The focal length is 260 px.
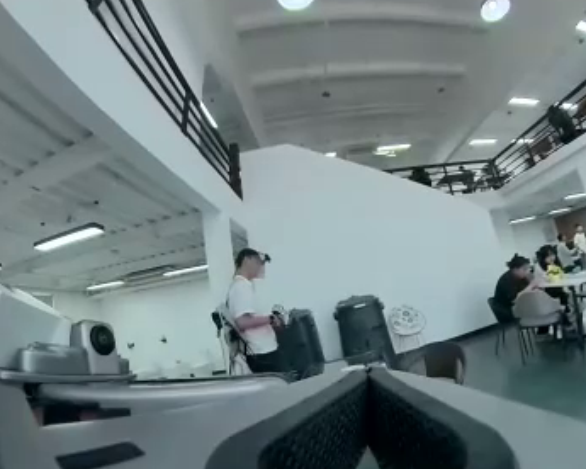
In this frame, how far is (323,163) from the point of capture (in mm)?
3761

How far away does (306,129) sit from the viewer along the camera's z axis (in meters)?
6.845

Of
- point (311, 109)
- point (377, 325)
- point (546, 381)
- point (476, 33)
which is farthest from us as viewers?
point (311, 109)

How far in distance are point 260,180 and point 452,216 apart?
2978 millimetres

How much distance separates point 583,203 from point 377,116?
6.758 meters

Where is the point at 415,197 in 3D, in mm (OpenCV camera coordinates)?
(1801, -570, 3498)

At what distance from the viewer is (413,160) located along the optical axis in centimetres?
812.9

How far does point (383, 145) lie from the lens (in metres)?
7.527

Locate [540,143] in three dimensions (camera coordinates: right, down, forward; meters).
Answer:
(4.933, -2.011, 3.509)

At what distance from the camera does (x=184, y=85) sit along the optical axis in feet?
8.300

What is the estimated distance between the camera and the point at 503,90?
4340mm

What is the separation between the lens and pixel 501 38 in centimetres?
347.1

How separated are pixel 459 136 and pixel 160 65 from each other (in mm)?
7759

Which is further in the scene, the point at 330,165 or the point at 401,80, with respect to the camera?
the point at 401,80

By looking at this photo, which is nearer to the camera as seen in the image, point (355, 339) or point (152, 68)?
point (152, 68)

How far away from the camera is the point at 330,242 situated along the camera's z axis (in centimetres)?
341.0

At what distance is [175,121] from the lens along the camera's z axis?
94.50 inches

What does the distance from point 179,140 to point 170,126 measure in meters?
0.147

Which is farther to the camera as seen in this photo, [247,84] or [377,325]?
[247,84]

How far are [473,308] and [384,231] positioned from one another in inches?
70.18

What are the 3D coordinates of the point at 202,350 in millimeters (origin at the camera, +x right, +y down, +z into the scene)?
(-1965, 2377, 5188)

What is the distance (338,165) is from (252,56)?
3.168 metres

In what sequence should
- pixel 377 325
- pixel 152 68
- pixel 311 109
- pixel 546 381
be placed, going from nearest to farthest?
pixel 546 381 → pixel 152 68 → pixel 377 325 → pixel 311 109
